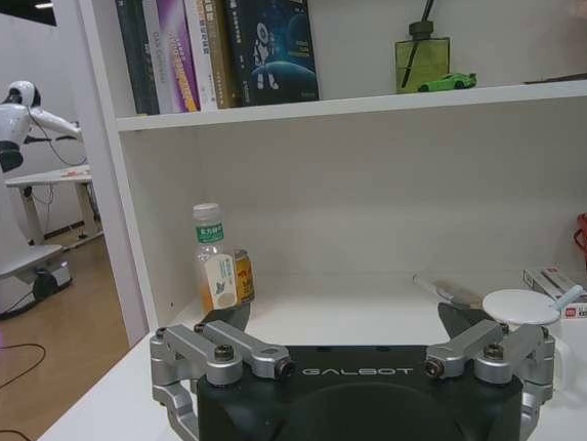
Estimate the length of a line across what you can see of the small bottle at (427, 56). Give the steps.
True size ≈ 8.5 cm
Edge pixels: (395, 56), (449, 56)
Size in pixels = 449 - 395 = 54 px
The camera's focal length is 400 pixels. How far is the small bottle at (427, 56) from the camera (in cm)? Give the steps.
Distance = focal length · true size / size in pixels = 400 · 8.5 / 54 = 63.0 cm
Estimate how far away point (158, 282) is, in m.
0.64
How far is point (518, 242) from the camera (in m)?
0.75
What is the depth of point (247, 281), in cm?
71.3
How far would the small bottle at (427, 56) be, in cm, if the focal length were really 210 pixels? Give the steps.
Distance = focal length · true size / size in pixels = 210 · 8.5 / 54 = 33.1 cm
